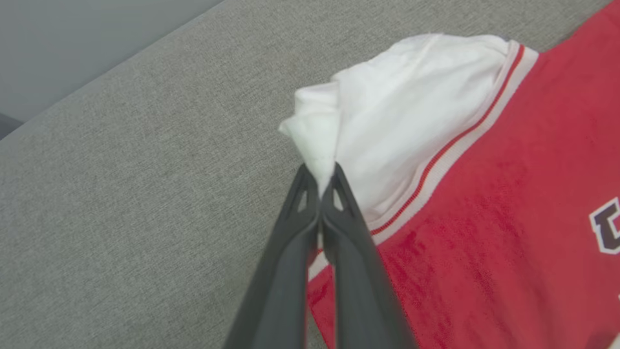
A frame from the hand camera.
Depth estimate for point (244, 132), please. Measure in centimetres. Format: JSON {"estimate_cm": 19.7}
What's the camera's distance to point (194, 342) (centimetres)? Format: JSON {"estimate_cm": 17.1}
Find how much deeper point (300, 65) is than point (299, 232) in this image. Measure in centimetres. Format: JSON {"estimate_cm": 12.8}
